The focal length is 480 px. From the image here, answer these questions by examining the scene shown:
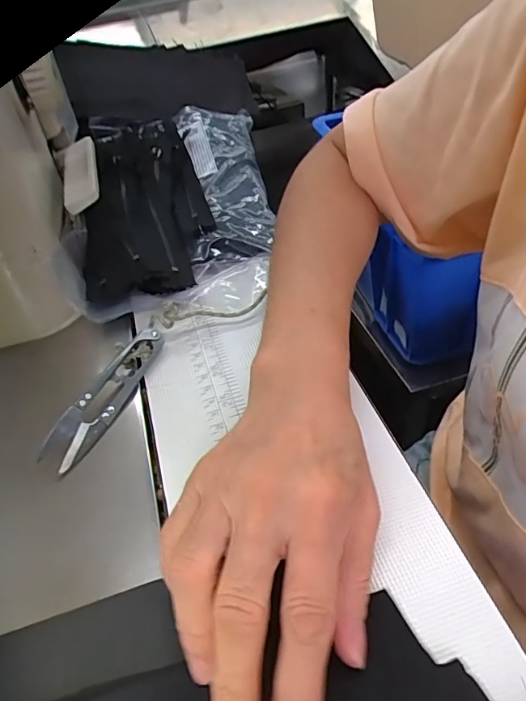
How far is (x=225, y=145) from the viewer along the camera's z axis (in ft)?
1.470

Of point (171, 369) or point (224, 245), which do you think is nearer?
point (171, 369)

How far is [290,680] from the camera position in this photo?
16.0 centimetres

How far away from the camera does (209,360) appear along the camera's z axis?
0.303 meters

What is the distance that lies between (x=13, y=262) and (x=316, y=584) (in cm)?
26.0

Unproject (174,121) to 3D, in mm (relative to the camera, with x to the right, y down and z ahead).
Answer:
(-90, -233, 488)

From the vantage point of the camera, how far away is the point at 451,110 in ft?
0.842

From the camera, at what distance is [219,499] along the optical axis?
181 mm

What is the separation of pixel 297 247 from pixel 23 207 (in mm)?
173

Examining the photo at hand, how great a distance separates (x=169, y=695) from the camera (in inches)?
6.84

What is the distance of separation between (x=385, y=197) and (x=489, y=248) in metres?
0.071

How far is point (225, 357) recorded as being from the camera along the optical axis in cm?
30.4

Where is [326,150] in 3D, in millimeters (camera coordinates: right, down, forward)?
(44, -138, 329)

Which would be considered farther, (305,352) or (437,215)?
(437,215)

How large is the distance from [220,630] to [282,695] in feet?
0.103

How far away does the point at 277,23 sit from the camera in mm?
1057

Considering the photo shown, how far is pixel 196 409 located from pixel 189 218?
178mm

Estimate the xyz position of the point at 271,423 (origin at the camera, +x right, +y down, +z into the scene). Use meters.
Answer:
(0.004, 0.032, 0.206)

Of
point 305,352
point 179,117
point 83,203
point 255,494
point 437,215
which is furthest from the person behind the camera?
point 179,117

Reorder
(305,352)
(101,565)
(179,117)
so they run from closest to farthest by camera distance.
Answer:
1. (305,352)
2. (101,565)
3. (179,117)

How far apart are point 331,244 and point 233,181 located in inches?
6.69

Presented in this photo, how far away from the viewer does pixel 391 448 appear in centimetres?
24.5
